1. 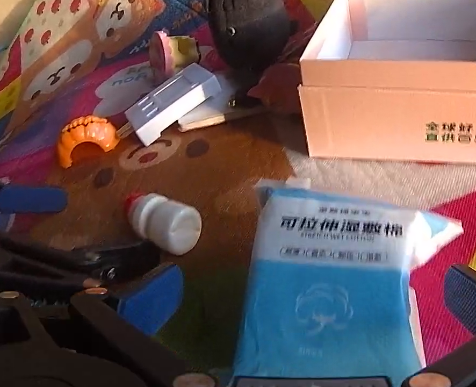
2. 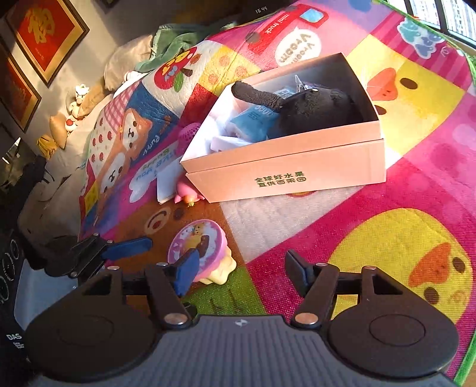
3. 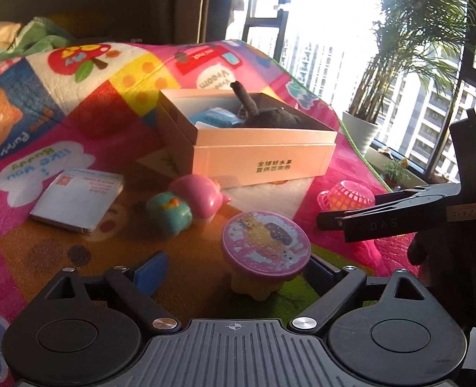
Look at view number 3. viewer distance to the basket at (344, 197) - 23.4 cm
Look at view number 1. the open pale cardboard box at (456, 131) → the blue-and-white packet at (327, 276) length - 13.8 cm
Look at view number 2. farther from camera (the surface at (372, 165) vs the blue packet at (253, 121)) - The blue packet at (253, 121)
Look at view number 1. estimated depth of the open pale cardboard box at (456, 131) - 19.8 cm
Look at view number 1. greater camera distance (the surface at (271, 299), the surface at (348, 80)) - The surface at (348, 80)
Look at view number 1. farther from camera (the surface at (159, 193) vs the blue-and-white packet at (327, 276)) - The surface at (159, 193)
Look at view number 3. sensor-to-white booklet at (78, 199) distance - 18.5 cm
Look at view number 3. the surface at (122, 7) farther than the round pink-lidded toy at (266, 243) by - 52.5 cm
